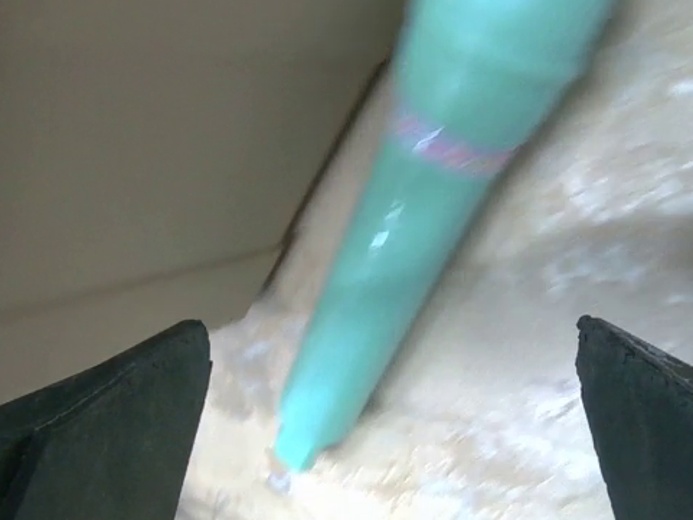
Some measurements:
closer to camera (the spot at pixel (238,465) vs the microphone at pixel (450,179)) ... The microphone at pixel (450,179).
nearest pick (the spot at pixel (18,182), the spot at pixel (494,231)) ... The spot at pixel (18,182).
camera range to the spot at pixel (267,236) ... 24 cm.
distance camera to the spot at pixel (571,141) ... 17 cm.
